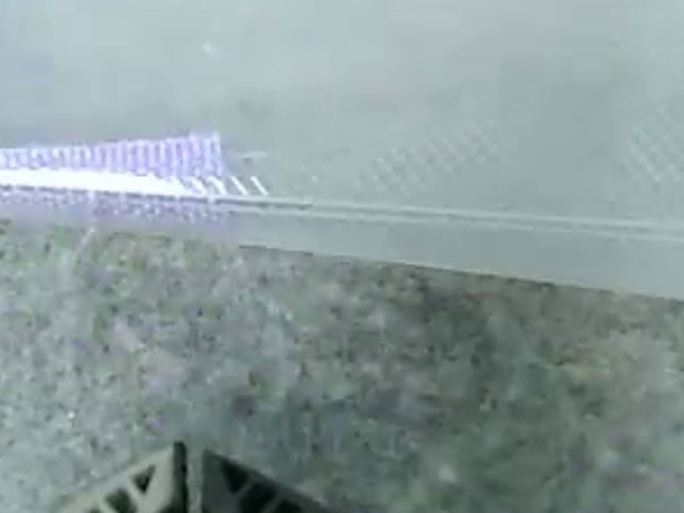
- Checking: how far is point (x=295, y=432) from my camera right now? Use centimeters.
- That's 15.3 cm.
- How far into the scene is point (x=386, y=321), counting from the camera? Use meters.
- I'd say 0.159 m.
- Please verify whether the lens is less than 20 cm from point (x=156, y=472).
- Yes.
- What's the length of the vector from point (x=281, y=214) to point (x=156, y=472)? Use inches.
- Estimated: 2.1 in.
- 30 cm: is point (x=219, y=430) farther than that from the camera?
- No.
